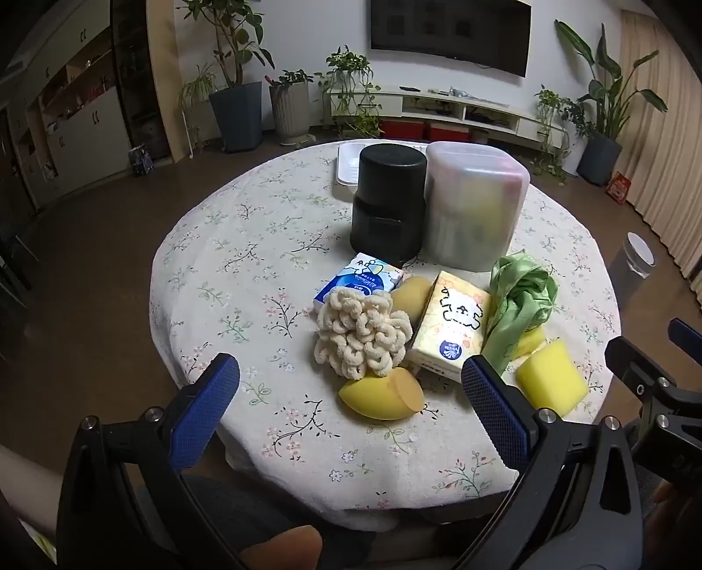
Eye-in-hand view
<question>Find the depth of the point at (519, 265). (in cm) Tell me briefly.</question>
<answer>It's roughly 17.0 centimetres from the lens.</answer>
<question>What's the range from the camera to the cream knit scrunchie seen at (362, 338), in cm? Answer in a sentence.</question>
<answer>The cream knit scrunchie seen at (362, 338) sits about 18.2 centimetres away.</answer>
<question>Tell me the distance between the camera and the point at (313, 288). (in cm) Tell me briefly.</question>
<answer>Roughly 27.6 centimetres from the viewpoint.</answer>
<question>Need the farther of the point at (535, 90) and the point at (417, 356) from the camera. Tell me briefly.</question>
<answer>The point at (535, 90) is deeper.</answer>
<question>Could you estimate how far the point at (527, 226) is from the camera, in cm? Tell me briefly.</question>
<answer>The point at (527, 226) sits about 35.9 centimetres away.</answer>
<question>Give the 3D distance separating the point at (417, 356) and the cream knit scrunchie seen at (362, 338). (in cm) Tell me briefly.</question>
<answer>4.1 centimetres or so.</answer>
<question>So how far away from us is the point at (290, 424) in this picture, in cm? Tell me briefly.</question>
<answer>The point at (290, 424) sits about 18.1 centimetres away.</answer>
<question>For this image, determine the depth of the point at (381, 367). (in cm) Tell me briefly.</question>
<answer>Maybe 17.0 centimetres.</answer>
